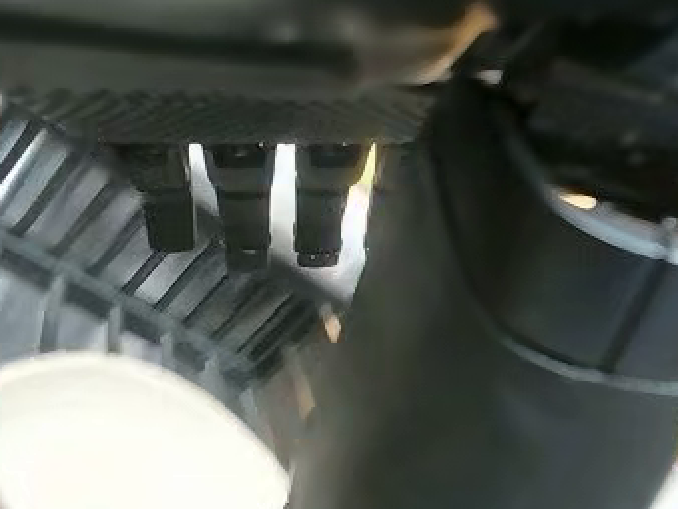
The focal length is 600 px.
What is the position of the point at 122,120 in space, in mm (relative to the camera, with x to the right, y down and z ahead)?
(-26, -16, 74)

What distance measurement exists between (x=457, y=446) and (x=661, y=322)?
21 mm

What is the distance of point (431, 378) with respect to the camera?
5.6 centimetres

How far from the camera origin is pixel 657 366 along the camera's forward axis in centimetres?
5.0

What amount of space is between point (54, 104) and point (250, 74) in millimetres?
25

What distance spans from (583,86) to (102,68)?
4.5 cm

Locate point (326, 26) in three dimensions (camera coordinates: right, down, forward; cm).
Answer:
(-0.1, -1.9, 5.4)

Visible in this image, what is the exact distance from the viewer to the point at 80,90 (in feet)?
0.215

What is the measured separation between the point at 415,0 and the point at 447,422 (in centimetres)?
3.7

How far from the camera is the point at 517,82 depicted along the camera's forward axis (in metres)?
0.055

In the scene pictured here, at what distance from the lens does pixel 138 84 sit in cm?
6.5

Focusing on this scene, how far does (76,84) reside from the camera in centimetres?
6.4

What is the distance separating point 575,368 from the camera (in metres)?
0.051

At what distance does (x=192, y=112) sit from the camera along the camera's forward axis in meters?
0.071

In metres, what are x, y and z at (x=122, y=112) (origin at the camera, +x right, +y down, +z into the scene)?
(-0.025, -0.016, 0.071)

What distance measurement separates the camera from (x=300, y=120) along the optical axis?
0.073m
